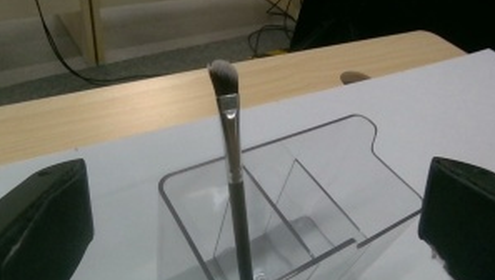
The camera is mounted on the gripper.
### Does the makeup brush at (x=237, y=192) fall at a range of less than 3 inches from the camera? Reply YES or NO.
NO

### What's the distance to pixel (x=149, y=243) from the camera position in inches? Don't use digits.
nine inches

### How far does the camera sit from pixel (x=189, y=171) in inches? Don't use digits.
six inches

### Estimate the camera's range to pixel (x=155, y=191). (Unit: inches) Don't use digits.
ten inches

